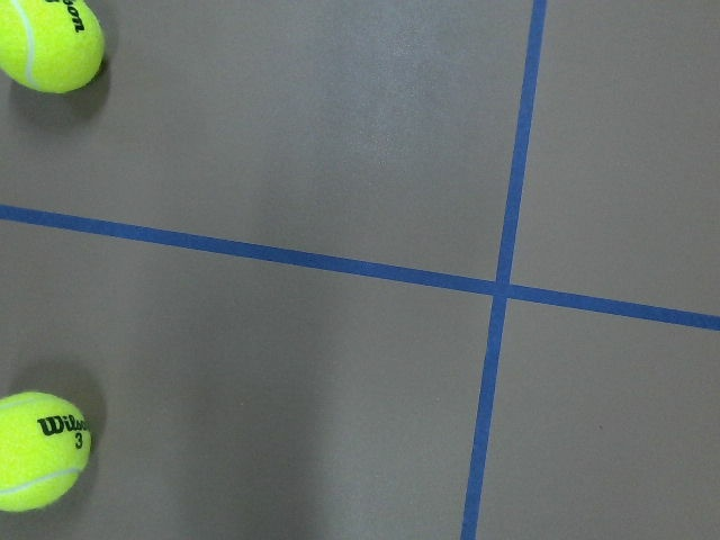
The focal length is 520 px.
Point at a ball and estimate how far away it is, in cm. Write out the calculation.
Pixel: (46, 439)
Edges: (45, 394), (45, 505)
Span in pixels = 505 − 394 = 111 px
Actual span ≈ 6.4 cm
Depth = focal length × actual span ÷ span in pixels = 520 × 6.4 ÷ 111 = 30.0 cm
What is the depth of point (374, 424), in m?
0.36
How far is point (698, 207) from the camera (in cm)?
37.9
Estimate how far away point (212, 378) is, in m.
0.36
